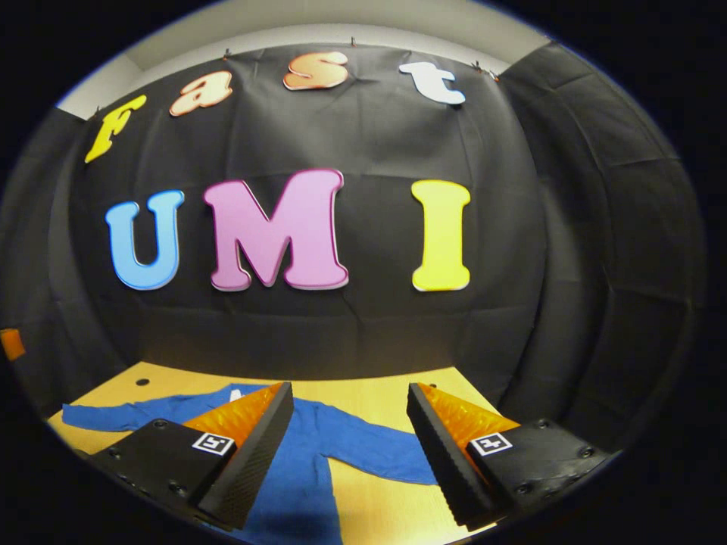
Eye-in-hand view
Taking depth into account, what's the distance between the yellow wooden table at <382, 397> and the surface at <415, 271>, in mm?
373
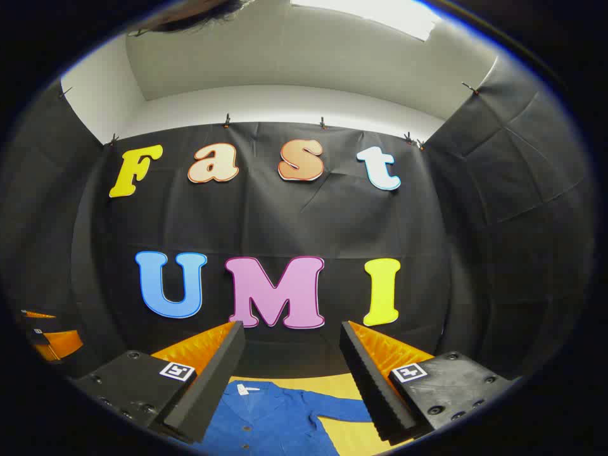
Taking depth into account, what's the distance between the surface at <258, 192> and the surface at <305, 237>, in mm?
253
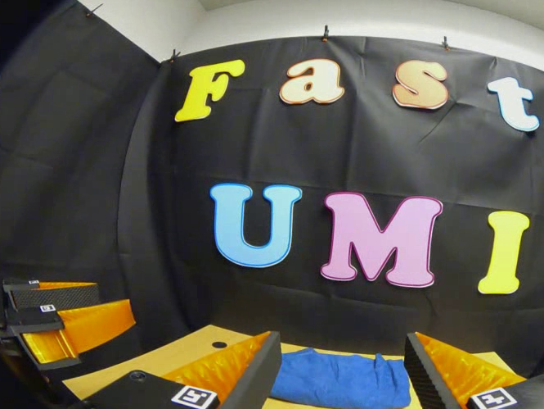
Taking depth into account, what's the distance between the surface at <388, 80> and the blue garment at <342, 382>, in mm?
1039
